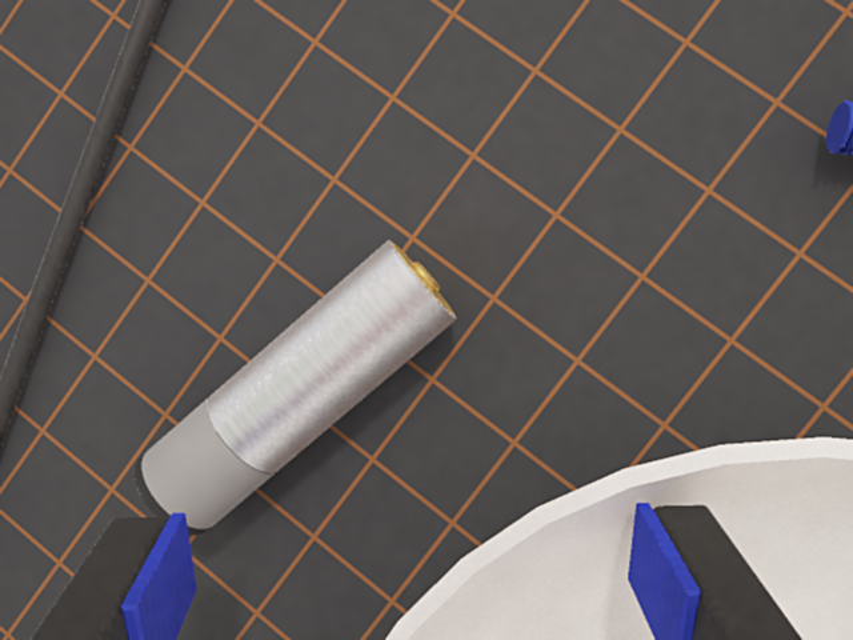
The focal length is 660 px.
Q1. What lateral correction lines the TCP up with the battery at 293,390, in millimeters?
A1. left: 22 mm

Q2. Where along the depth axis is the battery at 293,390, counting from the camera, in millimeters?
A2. 127 mm

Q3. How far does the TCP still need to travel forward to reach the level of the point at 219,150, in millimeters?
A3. 63 mm

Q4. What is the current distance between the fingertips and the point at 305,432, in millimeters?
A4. 33 mm

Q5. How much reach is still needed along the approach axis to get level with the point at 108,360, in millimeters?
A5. 51 mm

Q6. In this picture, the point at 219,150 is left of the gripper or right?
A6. left

